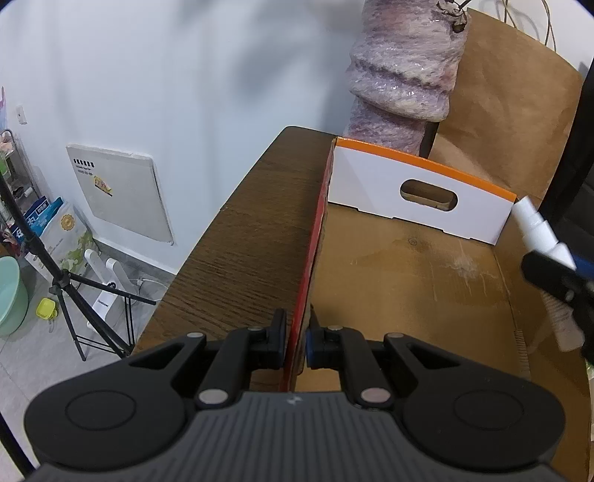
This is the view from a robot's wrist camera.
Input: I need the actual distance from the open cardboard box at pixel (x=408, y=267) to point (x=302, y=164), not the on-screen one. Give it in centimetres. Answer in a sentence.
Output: The distance separating the open cardboard box at pixel (x=408, y=267) and point (x=302, y=164) is roughly 18.3 cm.
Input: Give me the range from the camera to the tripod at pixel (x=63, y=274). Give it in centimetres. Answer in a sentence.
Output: From the look of it, the tripod at pixel (x=63, y=274) is 46.8 cm from the camera.
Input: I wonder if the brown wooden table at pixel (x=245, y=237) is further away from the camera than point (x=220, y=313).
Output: Yes.
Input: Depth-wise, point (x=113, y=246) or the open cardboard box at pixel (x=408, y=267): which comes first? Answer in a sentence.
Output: Checking point (x=113, y=246) against the open cardboard box at pixel (x=408, y=267), the one with less depth is the open cardboard box at pixel (x=408, y=267).
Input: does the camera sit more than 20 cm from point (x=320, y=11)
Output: Yes.
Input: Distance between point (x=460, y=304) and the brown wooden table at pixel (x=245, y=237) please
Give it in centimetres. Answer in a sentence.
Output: The brown wooden table at pixel (x=245, y=237) lies at a distance from point (x=460, y=304) of about 21.1 cm.
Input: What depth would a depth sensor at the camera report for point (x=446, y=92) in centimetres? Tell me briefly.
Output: The picture puts point (x=446, y=92) at a depth of 24.3 cm.
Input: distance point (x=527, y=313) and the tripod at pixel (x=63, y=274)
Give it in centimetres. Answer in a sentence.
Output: The 3D distance between point (x=527, y=313) and the tripod at pixel (x=63, y=274) comes to 81.1 cm.
